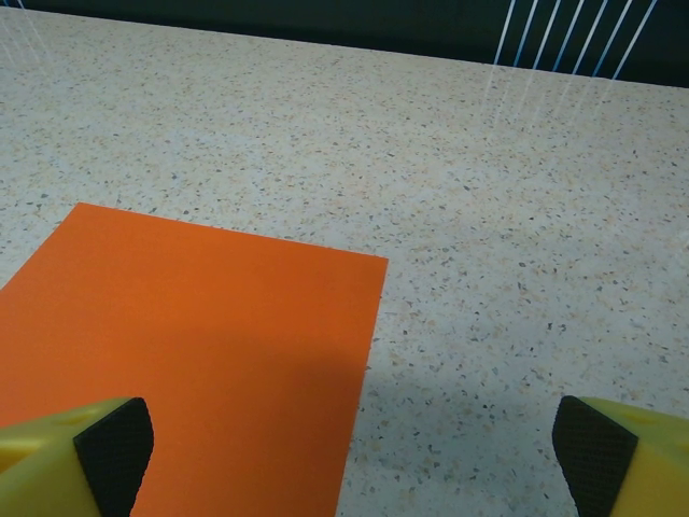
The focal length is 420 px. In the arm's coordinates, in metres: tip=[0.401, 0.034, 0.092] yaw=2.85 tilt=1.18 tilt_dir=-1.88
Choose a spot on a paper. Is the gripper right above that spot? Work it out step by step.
Paper: pixel (183, 355)
Where the gripper would land: (343, 504)
Error right in the picture ~ -0.073 m
Error up in the picture ~ 0.060 m
Picture right, in the arm's axes = (cos(yaw), sin(yaw)) = (cos(2.85), sin(2.85)) = (-0.958, 0.287)
Picture up, in the arm's axes = (-sin(yaw), cos(yaw)) = (-0.287, -0.958)
Move = error right * picture right + error up * picture up = -0.073 * (-0.958, 0.287) + 0.060 * (-0.287, -0.958) = (0.053, -0.078) m
Target = tip + move = (0.401, 0.034) + (0.053, -0.078) = (0.454, -0.044) m
Length of the move = sqrt(0.053**2 + (-0.078)**2) = 0.094 m
Lined up (within 0.02 m)? 0.094 >= 0.02, so no
